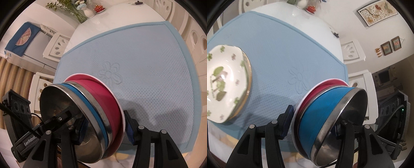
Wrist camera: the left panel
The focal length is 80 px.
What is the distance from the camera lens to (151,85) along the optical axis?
189mm

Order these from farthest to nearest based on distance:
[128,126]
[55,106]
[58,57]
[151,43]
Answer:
1. [58,57]
2. [151,43]
3. [55,106]
4. [128,126]

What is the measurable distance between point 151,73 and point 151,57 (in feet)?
0.185

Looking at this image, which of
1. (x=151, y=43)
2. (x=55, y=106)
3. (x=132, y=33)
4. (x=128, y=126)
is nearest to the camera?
(x=128, y=126)

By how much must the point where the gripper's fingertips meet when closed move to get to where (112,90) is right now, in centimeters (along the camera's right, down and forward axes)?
(2.7, -3.9, 11.7)

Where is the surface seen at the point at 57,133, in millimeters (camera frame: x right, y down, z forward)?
(-51, 46, 68)

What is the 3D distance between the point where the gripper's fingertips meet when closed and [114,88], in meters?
0.128

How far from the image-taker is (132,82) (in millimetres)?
220

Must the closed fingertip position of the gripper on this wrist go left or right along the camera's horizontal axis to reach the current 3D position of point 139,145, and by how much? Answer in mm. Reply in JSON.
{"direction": "right", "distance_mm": 28}

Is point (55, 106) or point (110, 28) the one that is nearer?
point (55, 106)

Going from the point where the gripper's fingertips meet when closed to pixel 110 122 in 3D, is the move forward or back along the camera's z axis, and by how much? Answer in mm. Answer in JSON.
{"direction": "back", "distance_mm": 45}

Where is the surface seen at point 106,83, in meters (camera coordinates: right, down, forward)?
(0.009, -0.028, 0.265)

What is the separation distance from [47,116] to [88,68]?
25.7cm

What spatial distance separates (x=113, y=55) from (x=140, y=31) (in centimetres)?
16.8

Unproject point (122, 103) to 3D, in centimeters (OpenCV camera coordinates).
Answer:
(5.3, 3.4, 22.0)

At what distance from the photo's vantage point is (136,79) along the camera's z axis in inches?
8.49

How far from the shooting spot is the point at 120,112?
3.98 inches

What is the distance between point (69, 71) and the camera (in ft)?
1.324

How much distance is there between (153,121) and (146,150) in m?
0.157

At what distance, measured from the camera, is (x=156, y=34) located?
199mm

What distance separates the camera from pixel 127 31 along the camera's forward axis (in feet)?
0.880

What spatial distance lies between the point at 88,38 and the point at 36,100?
584mm

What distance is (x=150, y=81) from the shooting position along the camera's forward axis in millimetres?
193

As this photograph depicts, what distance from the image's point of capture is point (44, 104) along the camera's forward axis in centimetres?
11.4

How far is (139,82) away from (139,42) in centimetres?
16.1

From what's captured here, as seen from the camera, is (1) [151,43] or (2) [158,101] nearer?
(2) [158,101]
